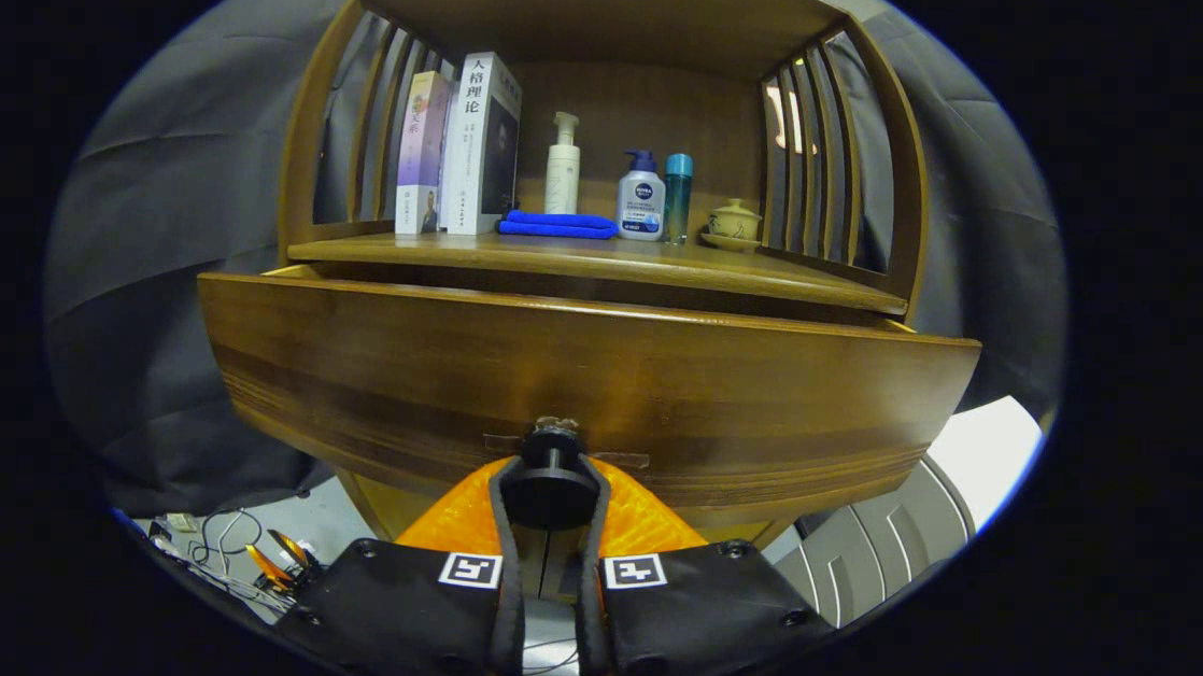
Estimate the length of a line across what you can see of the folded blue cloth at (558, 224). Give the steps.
Real size ≈ 12.8 cm
Opposite edges: (501, 222), (617, 228)
Size in the image = √((617 − 501)² + (228 − 222)²) = 116 px
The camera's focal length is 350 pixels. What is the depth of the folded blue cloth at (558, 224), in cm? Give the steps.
Distance = focal length × real size / size in the image = 350 × 12.8 / 116 = 38.6 cm
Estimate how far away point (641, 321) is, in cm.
11.8
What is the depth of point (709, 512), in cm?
14.9
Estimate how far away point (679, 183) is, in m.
0.398
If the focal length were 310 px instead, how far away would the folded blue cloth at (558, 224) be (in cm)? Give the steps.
Distance = focal length × real size / size in the image = 310 × 12.8 / 116 = 34.2 cm
